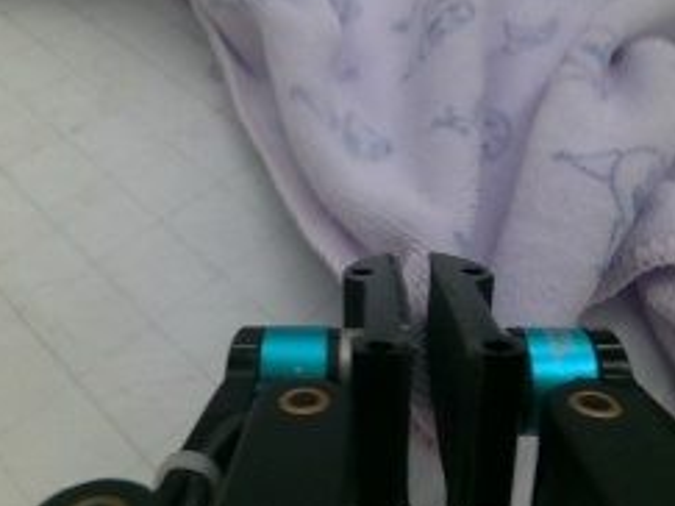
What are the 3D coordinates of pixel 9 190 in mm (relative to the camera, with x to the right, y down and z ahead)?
(-88, -17, 163)

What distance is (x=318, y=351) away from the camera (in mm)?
83

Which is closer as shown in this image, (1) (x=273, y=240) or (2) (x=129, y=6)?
(1) (x=273, y=240)

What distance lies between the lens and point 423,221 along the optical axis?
134mm

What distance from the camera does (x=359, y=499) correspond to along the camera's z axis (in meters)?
0.079

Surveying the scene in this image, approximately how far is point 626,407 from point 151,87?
16.9cm

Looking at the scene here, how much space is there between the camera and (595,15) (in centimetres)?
18.6

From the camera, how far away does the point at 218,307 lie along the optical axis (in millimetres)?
142

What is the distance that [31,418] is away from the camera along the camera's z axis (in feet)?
0.406

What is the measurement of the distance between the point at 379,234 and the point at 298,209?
2.8 centimetres

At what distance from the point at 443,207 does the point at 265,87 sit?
0.074m

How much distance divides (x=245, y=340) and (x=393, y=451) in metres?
0.026

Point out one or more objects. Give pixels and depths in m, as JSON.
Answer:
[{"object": "cloth", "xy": [540, 112], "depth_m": 0.158}]

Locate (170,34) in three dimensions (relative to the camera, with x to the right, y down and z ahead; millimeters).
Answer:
(-57, -75, 210)

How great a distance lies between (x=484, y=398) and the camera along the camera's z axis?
0.250 ft

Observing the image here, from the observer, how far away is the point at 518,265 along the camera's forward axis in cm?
12.6

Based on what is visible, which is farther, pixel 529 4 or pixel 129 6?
pixel 129 6

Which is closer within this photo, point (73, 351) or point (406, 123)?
point (73, 351)
